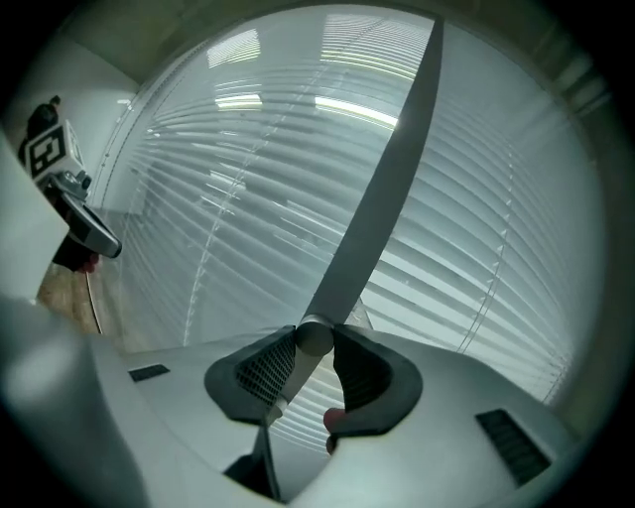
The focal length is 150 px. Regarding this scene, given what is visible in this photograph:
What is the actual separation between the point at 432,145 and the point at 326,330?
0.772 feet

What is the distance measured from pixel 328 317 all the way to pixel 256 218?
0.488ft

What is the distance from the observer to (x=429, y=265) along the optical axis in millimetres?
140

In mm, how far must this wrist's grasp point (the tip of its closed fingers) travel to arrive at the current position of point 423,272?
134

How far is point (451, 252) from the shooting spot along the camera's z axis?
0.134 m

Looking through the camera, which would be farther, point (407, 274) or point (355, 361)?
point (407, 274)

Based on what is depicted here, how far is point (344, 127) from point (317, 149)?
4.9cm

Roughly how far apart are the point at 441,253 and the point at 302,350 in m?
0.170

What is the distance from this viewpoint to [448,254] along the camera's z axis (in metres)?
0.135

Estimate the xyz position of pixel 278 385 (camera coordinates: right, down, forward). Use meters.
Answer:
(-0.025, 0.091, 0.080)

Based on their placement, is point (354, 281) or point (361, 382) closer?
point (361, 382)

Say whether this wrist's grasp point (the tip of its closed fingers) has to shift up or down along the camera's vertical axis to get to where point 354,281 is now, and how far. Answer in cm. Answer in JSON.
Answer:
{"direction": "up", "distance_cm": 3.1}

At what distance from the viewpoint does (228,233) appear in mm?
194

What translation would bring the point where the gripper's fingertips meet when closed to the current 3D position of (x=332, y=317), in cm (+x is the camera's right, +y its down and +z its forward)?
(2.0, -0.4, 0.0)

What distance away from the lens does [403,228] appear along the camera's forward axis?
0.145 m

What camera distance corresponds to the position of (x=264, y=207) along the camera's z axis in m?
0.183

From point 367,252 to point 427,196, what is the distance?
11.3cm

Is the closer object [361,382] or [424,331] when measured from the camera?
[361,382]

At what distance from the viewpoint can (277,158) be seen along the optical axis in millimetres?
180

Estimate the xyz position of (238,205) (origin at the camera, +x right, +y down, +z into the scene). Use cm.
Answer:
(-10.7, -6.4, 19.1)

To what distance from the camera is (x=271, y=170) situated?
18.2 cm

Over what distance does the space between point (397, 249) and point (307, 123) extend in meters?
0.205

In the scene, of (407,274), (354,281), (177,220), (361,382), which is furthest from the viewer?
(177,220)

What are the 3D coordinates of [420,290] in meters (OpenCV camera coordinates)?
(0.116, 0.043, 0.143)

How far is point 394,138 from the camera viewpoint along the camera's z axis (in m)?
0.101

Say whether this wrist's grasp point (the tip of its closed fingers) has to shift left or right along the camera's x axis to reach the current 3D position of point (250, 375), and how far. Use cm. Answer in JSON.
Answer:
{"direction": "left", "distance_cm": 2.4}

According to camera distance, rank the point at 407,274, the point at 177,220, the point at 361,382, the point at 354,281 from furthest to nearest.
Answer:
the point at 177,220, the point at 407,274, the point at 354,281, the point at 361,382
